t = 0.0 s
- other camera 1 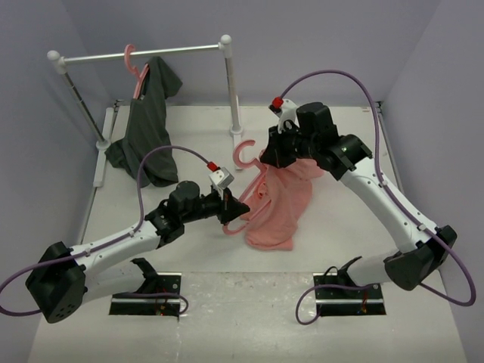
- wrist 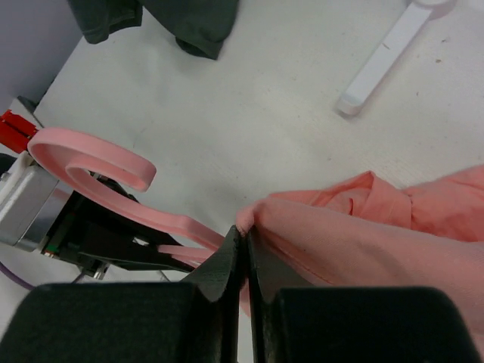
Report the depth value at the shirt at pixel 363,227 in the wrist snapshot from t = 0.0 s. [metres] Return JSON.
{"result_m": 0.176}
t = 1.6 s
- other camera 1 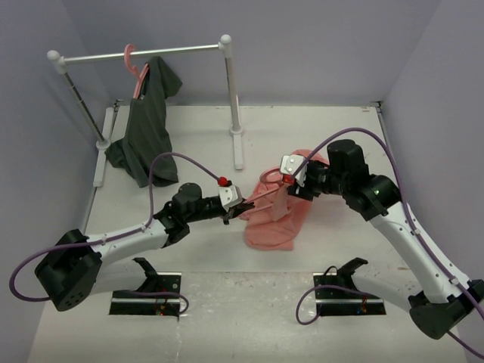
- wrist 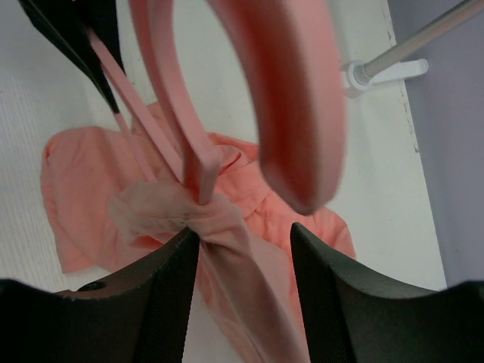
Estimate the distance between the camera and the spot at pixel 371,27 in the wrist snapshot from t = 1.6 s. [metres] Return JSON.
{"result_m": 0.558}
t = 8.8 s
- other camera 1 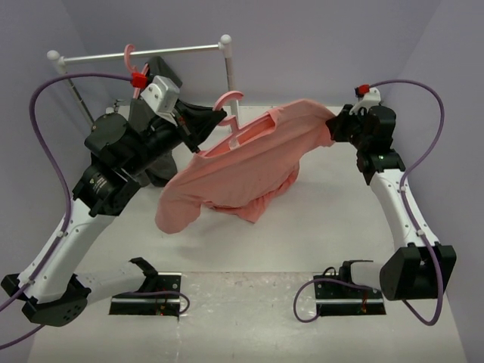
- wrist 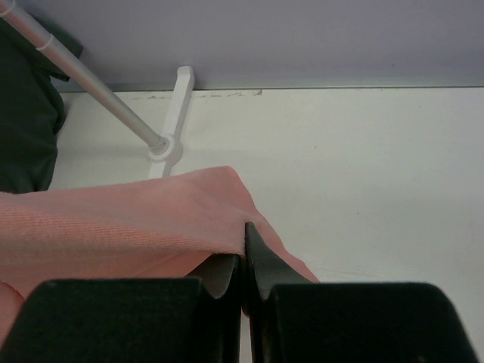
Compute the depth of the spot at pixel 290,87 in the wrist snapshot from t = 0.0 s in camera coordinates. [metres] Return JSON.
{"result_m": 0.438}
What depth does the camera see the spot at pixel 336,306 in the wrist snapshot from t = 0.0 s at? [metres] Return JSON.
{"result_m": 0.032}
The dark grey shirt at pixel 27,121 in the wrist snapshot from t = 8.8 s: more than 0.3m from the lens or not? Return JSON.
{"result": true}
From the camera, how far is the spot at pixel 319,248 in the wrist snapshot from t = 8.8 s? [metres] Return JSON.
{"result_m": 0.406}
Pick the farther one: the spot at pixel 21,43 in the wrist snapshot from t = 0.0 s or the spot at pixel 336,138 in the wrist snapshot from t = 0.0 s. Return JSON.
{"result": "spot at pixel 21,43 in the wrist snapshot from t = 0.0 s"}
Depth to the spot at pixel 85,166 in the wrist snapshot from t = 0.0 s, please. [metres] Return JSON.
{"result_m": 0.110}
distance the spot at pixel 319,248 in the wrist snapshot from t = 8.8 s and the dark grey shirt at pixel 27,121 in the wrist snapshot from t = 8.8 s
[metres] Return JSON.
{"result_m": 0.591}
